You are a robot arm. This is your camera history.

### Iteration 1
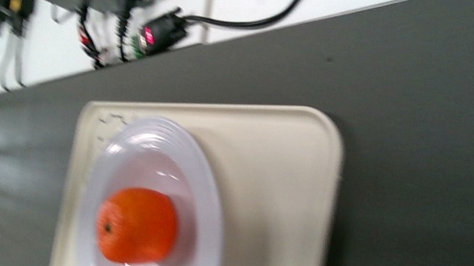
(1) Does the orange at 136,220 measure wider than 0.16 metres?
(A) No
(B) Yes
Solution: A
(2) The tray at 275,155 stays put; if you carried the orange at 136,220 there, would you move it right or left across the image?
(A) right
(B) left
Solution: A
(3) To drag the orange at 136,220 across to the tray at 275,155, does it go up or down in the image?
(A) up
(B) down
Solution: A

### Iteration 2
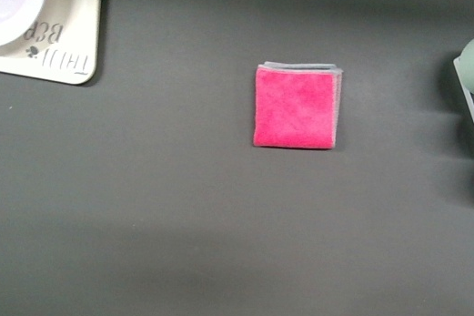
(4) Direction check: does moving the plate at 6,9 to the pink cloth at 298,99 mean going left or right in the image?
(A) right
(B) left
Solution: A
